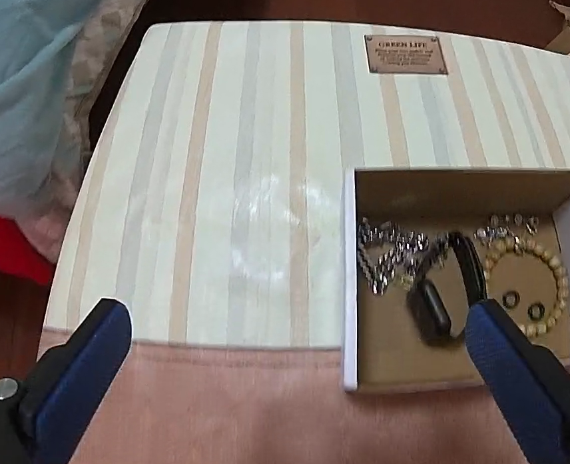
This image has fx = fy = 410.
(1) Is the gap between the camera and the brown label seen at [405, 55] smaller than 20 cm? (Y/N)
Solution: N
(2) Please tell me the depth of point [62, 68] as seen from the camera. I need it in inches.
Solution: About 13.1 in
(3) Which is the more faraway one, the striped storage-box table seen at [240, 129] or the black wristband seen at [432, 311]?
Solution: The striped storage-box table
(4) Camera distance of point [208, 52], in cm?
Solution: About 36.0 cm
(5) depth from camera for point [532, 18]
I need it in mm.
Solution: About 953 mm
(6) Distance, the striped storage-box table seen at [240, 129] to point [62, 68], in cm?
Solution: About 19.7 cm
